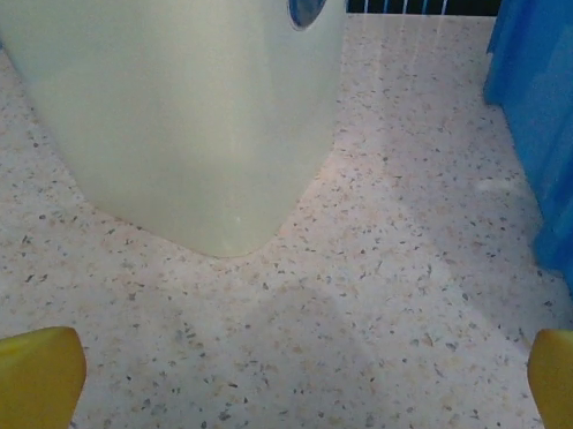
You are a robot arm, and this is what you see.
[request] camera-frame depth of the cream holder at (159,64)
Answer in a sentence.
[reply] The depth of the cream holder at (159,64) is 0.143 meters.
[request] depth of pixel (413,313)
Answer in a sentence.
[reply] The depth of pixel (413,313) is 0.196 meters.
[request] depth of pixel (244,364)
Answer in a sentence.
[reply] The depth of pixel (244,364) is 0.183 meters.
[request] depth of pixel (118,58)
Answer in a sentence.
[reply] The depth of pixel (118,58) is 0.149 meters.
